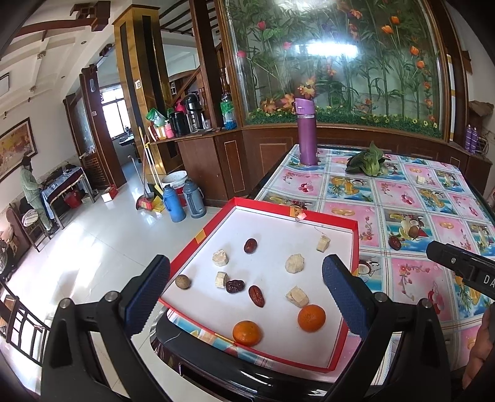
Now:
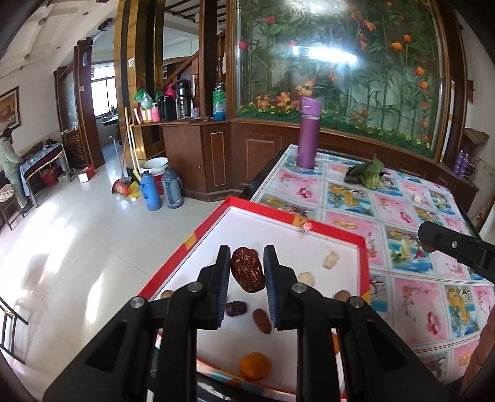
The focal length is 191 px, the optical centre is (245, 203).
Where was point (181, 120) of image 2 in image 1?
[194, 133]
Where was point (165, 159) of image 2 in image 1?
[185, 172]
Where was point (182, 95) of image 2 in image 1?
[191, 109]
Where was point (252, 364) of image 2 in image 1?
[243, 330]
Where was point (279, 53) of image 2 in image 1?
[277, 56]
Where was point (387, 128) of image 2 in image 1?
[393, 114]
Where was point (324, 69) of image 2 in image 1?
[322, 65]
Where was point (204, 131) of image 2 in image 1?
[218, 142]
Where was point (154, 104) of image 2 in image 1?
[166, 121]
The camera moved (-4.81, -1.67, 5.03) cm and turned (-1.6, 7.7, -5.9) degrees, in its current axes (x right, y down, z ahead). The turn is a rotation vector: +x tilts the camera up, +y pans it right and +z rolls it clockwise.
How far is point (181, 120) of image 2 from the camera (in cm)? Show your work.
In image 1: (194, 133)
Lens distortion: too large to triangulate
Depth by eye ~ 144.9 cm
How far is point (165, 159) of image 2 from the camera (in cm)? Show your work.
In image 1: (185, 172)
Lens distortion: too large to triangulate
Depth by eye ~ 172.8 cm
